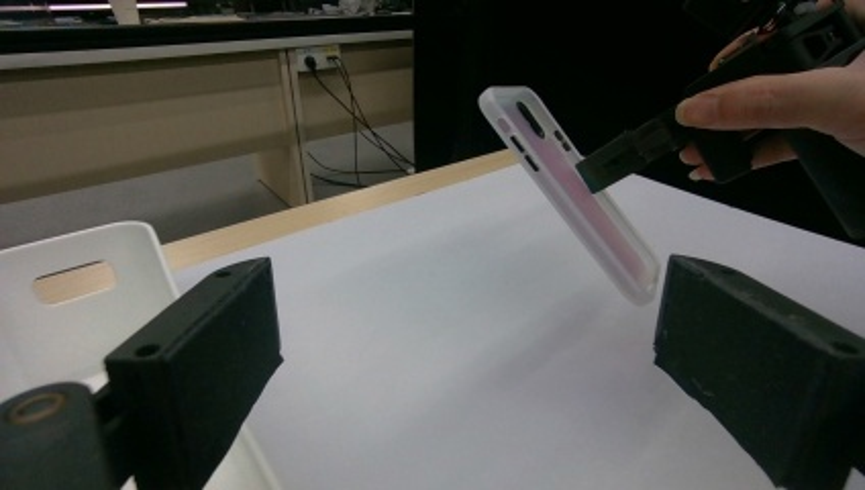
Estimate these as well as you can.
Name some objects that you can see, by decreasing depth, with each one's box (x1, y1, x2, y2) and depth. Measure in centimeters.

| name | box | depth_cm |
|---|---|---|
| white power outlet | [296, 45, 341, 71] | 166.5 |
| white plastic basket | [0, 220, 279, 490] | 27.6 |

